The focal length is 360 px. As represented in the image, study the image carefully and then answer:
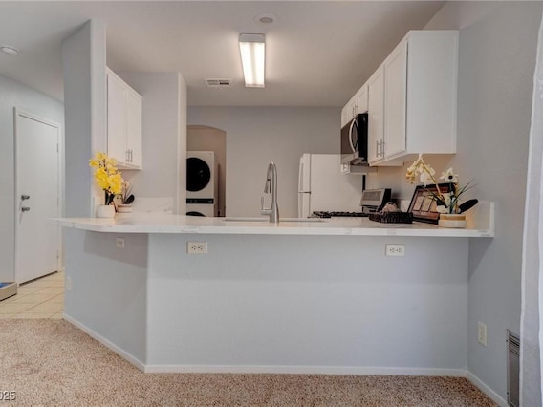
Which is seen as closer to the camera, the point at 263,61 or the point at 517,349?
the point at 517,349

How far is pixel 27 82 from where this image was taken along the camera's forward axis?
427 cm

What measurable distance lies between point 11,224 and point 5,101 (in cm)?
139

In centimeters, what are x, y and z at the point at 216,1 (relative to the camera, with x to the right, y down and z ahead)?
(-38, -141, 253)

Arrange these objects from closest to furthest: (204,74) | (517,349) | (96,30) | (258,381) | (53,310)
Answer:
(517,349), (258,381), (96,30), (53,310), (204,74)

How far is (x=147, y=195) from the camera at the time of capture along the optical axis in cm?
403

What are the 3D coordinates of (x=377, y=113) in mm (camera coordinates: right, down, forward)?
(835, -715, 2886)

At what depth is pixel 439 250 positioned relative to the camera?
2.19 m

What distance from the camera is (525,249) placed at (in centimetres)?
139

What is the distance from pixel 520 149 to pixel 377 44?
1.87 metres

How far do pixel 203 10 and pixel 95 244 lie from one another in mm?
1910

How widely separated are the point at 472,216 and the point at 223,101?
4.05 metres

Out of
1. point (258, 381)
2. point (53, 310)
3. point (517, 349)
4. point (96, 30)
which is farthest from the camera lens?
point (53, 310)

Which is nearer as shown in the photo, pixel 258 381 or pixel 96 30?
pixel 258 381

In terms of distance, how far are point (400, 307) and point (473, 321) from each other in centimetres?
41

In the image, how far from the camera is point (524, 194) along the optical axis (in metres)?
1.71

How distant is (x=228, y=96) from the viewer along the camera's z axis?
5033 mm

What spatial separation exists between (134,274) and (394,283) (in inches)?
64.0

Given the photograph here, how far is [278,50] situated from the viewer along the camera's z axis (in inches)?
132

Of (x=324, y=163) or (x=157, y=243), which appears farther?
(x=324, y=163)

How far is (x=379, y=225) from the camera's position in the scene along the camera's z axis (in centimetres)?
216

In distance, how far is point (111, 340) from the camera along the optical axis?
2556 millimetres

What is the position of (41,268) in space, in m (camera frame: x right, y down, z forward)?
(-2.99, 0.85, 4.70)
